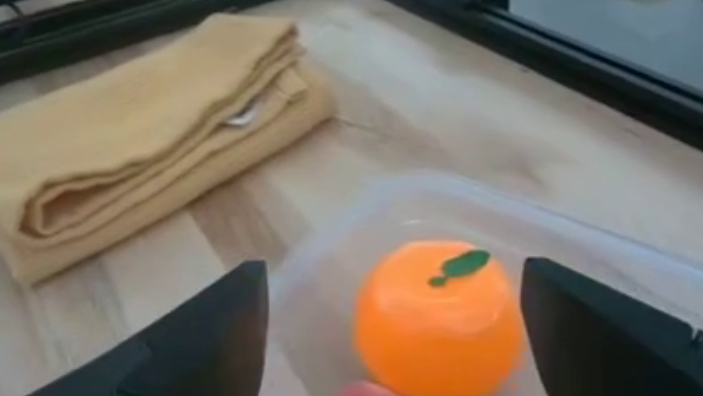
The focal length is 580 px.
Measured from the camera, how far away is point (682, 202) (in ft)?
0.856

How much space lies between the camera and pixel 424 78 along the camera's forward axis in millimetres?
363

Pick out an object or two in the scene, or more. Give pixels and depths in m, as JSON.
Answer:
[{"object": "folded tan cloth", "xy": [137, 133], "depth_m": 0.279}]

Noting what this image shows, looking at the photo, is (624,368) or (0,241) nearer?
(624,368)

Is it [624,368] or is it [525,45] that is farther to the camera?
[525,45]

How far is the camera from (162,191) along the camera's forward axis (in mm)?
270

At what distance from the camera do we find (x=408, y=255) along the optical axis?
7.18 inches

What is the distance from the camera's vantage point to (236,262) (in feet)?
0.826

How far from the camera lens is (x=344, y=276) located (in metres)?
0.241

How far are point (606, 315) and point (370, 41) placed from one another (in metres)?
0.355

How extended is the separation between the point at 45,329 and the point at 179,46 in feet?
0.650

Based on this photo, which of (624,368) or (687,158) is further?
(687,158)

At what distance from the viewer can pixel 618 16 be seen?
2.334 m

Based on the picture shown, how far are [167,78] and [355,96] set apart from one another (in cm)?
11.1

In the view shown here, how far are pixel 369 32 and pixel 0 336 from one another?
305mm

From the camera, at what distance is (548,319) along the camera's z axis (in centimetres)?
9.6

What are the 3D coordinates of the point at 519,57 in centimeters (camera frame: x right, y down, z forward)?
(10.8, -9.0, 36.9)

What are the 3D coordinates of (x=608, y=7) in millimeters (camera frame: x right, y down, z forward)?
(1074, -797, 2399)
